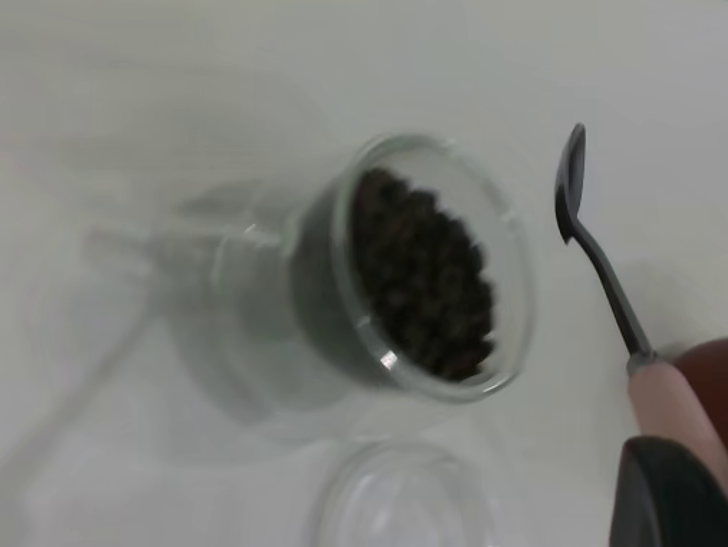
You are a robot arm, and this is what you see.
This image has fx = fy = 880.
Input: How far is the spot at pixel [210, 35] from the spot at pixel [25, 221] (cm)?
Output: 11.3 centimetres
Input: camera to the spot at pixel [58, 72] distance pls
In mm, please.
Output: 300 millimetres
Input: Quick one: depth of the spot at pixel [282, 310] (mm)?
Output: 332 millimetres
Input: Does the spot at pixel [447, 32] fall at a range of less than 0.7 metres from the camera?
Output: yes
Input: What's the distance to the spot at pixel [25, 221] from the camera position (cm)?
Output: 27.8 centimetres
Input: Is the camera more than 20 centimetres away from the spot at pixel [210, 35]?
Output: yes
